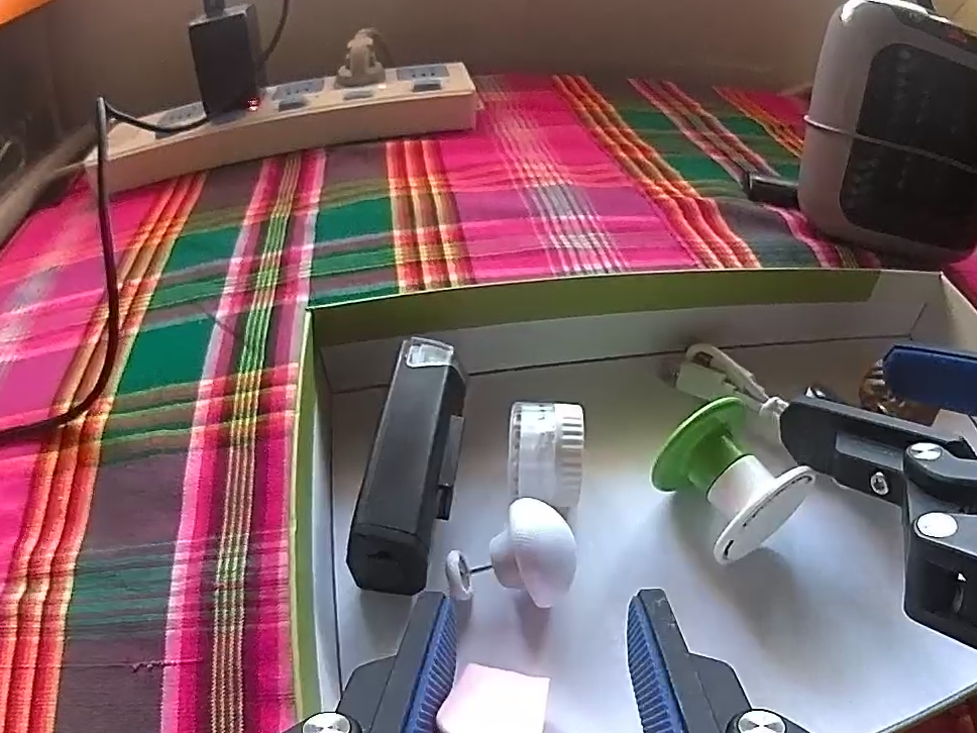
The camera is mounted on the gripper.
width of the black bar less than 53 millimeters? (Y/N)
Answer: Y
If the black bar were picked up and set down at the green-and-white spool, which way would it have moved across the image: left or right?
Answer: Right
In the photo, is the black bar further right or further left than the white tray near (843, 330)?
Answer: Left
